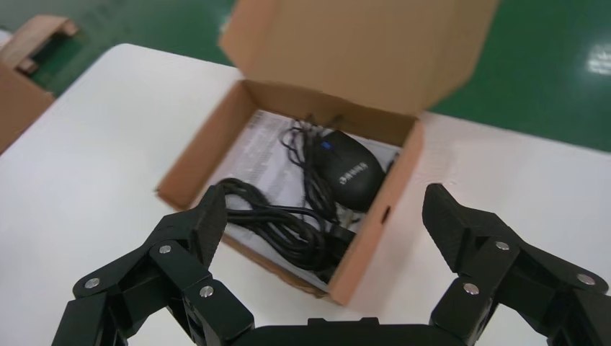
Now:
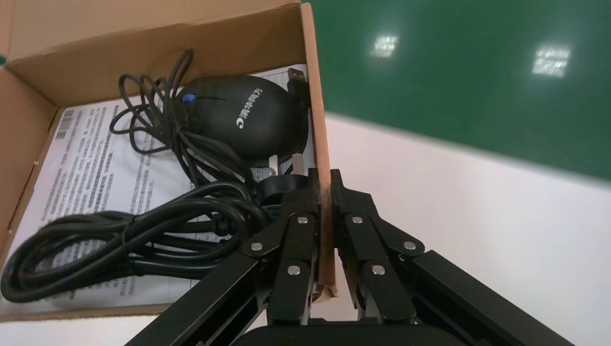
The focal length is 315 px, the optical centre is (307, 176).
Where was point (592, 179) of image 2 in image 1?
out of view
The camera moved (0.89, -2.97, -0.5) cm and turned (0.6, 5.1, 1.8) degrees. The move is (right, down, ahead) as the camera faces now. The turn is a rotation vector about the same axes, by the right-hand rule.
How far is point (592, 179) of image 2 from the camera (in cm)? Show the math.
Same point in image 1: out of view, so can't triangulate
Depth ≈ 27.8 cm
